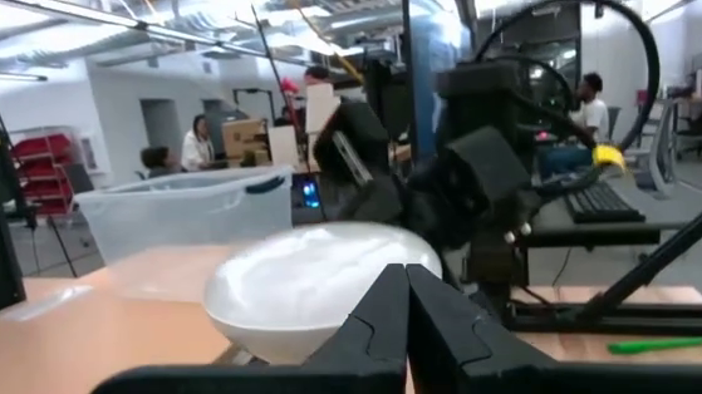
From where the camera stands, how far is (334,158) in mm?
327

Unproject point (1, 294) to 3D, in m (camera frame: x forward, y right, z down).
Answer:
(0.929, -0.773, 0.217)

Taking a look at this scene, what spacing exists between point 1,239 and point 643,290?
131.7cm

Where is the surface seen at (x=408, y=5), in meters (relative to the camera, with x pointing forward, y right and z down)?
(0.879, 0.126, -0.411)

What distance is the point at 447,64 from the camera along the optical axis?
1.137 meters

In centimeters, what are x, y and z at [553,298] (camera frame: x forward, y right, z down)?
(72.1, 37.4, 18.7)

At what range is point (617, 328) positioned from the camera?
1.898 feet

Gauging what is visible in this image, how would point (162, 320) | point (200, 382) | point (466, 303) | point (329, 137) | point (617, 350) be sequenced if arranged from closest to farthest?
point (200, 382), point (466, 303), point (329, 137), point (617, 350), point (162, 320)

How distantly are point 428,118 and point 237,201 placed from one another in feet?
1.621

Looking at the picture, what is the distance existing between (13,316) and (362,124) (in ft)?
3.211

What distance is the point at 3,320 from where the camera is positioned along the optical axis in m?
0.878

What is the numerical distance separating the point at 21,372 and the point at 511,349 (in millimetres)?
839

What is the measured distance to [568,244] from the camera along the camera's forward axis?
37.22 inches

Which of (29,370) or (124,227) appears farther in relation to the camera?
(124,227)

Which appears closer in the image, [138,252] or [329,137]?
[329,137]

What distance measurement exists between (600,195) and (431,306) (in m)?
1.218

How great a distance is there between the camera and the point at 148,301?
34.37 inches

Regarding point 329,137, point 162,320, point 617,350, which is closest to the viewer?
point 329,137

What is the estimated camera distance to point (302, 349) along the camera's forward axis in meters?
0.134

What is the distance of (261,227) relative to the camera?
2.768ft

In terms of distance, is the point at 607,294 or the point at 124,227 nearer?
the point at 607,294

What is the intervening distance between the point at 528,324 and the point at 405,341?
0.641 m

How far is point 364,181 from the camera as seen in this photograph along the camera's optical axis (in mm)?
314
